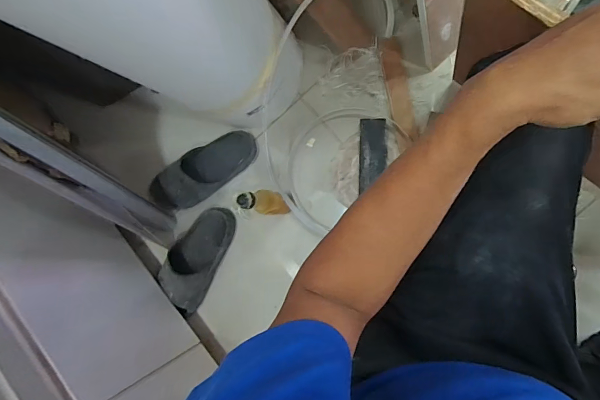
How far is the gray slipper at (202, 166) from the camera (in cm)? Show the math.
Opposite edges: (156, 204), (254, 136)
Actual span across the view ≈ 27.4 cm
Span in pixels = √((254 - 156)² + (204 - 136)²) = 119 px
Focal length ≈ 370 px
Depth = focal length · actual span / span in pixels = 370 · 27.4 / 119 = 85.2 cm
